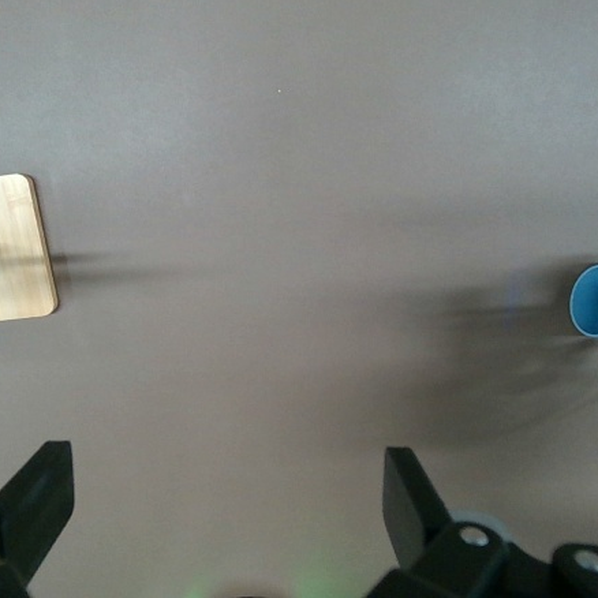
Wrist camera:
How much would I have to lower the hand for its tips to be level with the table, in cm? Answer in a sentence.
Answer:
The tips are 44.2 cm up.
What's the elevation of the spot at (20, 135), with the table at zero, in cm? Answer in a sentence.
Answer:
It's 0.0 cm up.
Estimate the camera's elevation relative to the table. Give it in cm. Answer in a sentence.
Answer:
It's 59.0 cm up.
